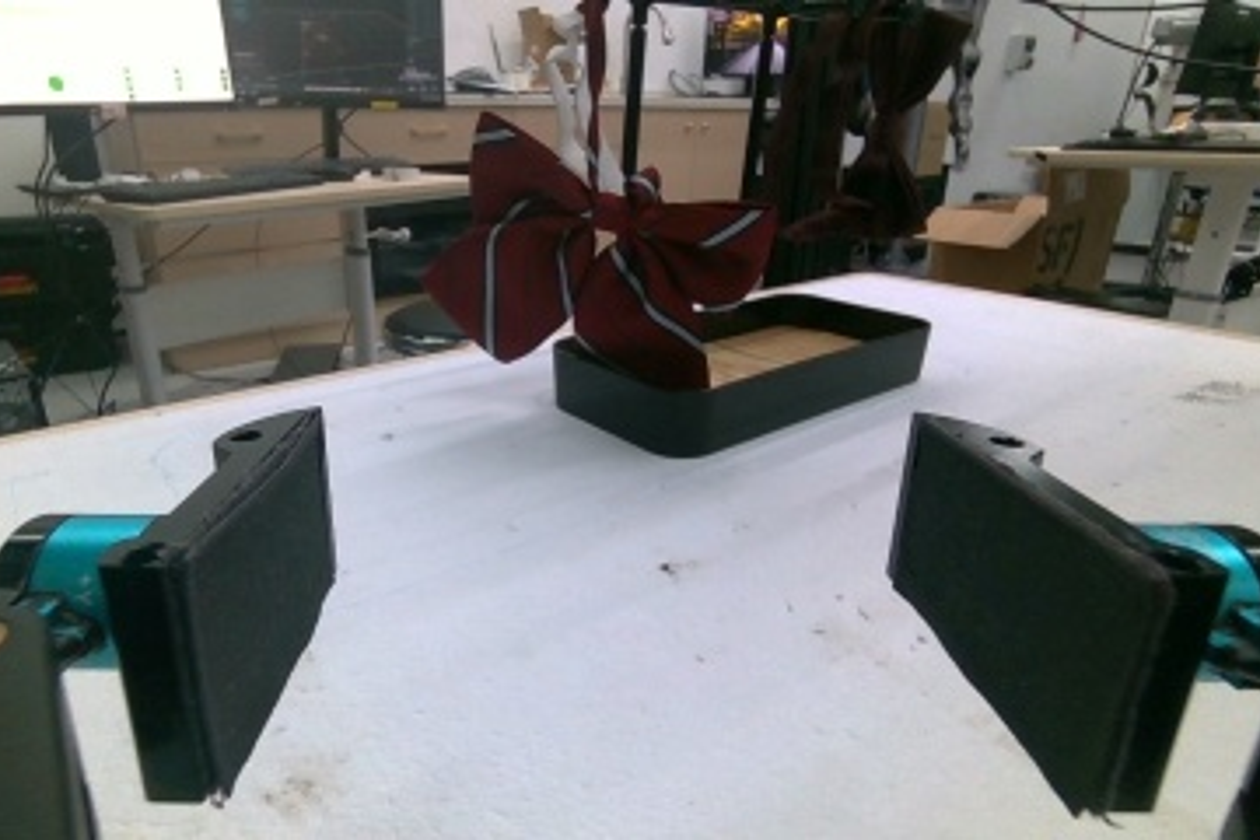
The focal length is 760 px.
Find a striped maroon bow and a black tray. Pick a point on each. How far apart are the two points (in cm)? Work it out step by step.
Striped maroon bow: at (519, 278), depth ≈ 33.8 cm
Black tray: at (684, 425), depth ≈ 31.6 cm
Offset in the image plane ≈ 9.5 cm
Depth offset = 33.8 - 31.6 = 2.2 cm
Total distance = √(offset in the image plane² + depth offset²) = √(9.5² + 2.2²) = 9.8 cm
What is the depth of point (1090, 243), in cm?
216.3
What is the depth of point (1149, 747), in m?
0.065
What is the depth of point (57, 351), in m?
2.385
